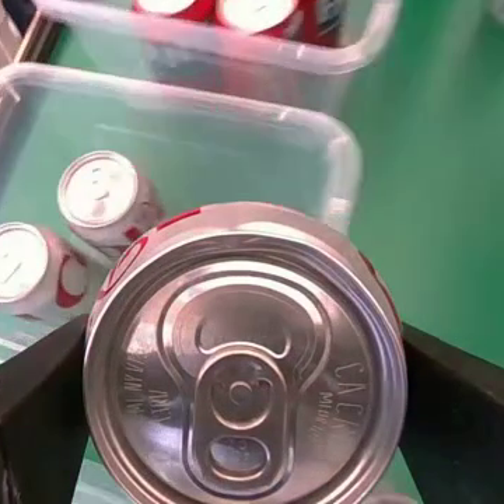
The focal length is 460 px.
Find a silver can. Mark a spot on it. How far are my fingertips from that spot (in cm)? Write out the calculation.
Where the fingertips would meet: pixel (239, 335), depth ≈ 11.0 cm
Silver can: pixel (247, 382), depth ≈ 8.2 cm
Forward = object depth - fingertip depth = 8.2 - 11.0 = -2.8 cm
Right of the fingertips ≈ -0.1 cm
Down from the fingertips ≈ 0.4 cm
Straight-line distance = √(forward² + right² + down²) = √((-2.8)² + (-0.1)² + 0.4²) = 2.8 cm
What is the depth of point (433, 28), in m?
0.47
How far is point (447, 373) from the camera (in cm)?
7.7
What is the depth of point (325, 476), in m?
0.08
